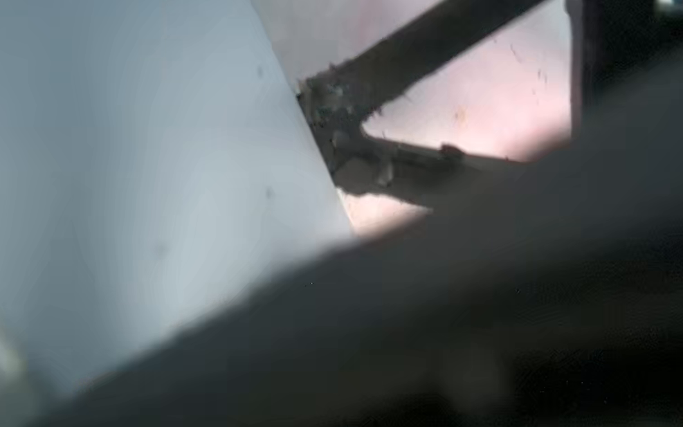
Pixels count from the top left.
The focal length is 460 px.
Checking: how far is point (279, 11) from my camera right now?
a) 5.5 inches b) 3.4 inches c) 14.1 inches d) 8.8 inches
a)
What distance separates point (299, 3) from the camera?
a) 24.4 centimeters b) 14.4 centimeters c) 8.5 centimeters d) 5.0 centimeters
b)
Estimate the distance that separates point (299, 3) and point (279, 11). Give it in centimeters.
0.9 centimeters
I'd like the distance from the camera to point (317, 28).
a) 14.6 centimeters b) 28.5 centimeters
a)
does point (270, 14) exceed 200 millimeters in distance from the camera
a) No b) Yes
a)
